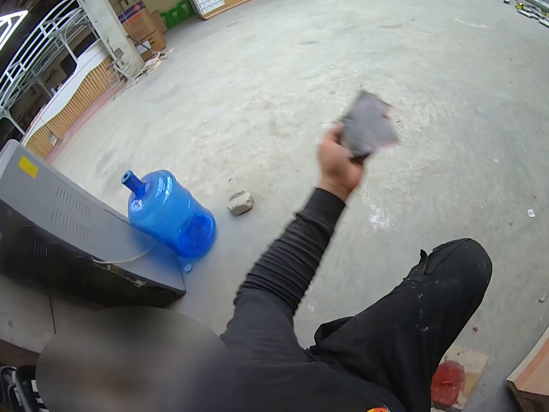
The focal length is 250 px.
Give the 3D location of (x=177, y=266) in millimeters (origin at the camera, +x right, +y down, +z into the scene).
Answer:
(-458, 277, 1058)

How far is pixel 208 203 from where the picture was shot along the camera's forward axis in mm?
1226

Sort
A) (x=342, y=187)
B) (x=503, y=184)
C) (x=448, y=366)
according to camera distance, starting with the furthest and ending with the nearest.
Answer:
(x=503, y=184) > (x=448, y=366) > (x=342, y=187)

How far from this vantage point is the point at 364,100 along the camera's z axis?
40.6 centimetres

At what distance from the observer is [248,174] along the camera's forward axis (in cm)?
122.9

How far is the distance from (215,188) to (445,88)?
1505 millimetres

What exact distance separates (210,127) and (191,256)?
2.909 ft

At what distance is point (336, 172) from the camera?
1.289 ft

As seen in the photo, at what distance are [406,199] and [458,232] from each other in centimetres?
26.1

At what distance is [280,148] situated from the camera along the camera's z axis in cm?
124.9

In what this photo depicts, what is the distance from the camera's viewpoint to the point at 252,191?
3.864 ft

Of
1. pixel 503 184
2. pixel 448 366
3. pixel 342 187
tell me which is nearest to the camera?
pixel 342 187

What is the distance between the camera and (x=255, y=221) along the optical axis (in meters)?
1.084

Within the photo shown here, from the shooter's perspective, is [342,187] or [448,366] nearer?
[342,187]

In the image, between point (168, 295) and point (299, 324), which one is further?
point (168, 295)

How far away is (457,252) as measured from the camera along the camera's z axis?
1.112 feet

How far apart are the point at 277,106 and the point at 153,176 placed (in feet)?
2.926

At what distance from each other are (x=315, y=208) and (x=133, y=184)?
0.694 m

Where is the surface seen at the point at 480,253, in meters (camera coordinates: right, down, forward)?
(0.359, 0.087, 0.315)

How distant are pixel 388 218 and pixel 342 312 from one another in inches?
15.86

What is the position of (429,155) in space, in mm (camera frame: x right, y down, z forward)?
(701, -237, 948)

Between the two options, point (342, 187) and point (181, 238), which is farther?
point (181, 238)

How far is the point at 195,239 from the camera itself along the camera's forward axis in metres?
1.073
